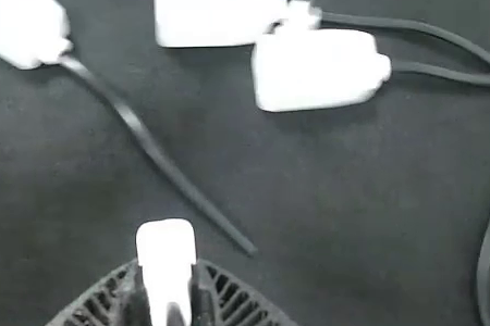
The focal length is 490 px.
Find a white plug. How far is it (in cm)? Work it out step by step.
Position in the image: (163, 253)
Edge pixels: (142, 280), (192, 275)
Size in pixels = √((192 − 142)² + (280 − 275)²) = 50 px
True size ≈ 1.3 cm
Distance = focal length × true size ÷ size in pixels = 490 × 1.3 ÷ 50 = 12.7 cm
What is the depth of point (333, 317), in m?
0.213
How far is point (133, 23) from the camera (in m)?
0.240
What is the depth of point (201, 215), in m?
0.221
